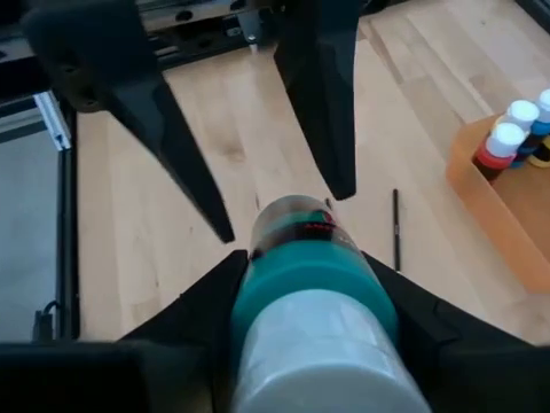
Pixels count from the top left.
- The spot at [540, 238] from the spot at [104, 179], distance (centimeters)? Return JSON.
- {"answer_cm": 53.8}
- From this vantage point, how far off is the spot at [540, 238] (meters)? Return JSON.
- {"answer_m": 0.410}
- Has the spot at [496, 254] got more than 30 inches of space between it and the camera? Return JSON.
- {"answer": false}
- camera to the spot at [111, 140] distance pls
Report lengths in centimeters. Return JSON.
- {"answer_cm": 53.9}
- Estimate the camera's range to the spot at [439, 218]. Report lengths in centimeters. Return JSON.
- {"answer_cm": 43.2}
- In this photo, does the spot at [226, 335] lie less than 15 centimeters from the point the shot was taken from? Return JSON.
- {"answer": true}
